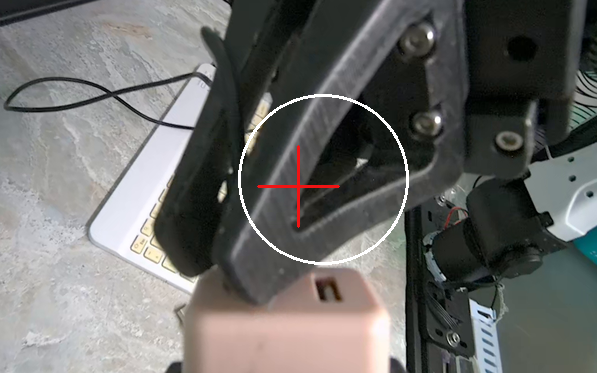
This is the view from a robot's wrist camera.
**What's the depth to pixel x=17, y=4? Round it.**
Its depth is about 14 inches.

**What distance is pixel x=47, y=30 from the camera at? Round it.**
Maybe 15 inches.

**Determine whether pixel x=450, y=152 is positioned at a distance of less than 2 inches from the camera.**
nope

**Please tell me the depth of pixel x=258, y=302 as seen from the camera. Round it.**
Close to 3 inches.

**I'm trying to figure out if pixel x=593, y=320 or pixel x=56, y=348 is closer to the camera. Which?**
Looks like pixel x=56, y=348.

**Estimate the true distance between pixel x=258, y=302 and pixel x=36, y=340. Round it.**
approx 11 inches

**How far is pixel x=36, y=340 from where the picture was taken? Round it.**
It's about 11 inches away.

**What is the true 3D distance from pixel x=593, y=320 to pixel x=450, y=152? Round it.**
Estimated: 27 inches.

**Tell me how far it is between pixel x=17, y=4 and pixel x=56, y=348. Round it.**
I get 12 inches.

